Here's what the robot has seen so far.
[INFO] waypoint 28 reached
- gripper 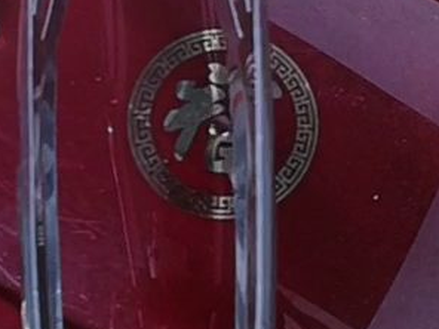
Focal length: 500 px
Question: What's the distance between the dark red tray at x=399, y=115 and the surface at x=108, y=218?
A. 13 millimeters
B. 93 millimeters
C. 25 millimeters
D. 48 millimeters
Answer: B. 93 millimeters

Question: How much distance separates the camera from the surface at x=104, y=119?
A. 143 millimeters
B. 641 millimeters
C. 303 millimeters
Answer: A. 143 millimeters

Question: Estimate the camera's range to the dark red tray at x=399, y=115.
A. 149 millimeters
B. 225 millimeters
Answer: A. 149 millimeters

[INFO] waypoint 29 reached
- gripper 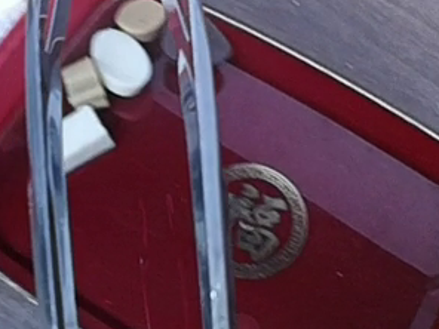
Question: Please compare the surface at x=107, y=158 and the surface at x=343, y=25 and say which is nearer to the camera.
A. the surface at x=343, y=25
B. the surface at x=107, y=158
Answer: B. the surface at x=107, y=158

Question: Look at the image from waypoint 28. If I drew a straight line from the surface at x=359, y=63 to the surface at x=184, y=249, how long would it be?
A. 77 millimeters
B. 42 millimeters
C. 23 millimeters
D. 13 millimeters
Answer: A. 77 millimeters

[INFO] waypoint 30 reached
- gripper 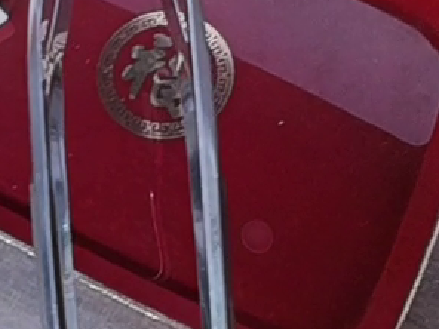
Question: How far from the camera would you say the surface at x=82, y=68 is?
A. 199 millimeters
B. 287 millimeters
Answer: A. 199 millimeters

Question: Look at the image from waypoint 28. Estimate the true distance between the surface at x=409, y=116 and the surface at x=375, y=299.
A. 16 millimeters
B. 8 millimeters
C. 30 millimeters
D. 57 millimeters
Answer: D. 57 millimeters

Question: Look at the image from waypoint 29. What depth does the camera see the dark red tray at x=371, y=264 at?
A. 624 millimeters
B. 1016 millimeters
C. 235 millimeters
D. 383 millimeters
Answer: C. 235 millimeters

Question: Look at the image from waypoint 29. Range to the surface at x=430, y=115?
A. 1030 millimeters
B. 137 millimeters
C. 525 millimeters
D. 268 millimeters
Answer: D. 268 millimeters

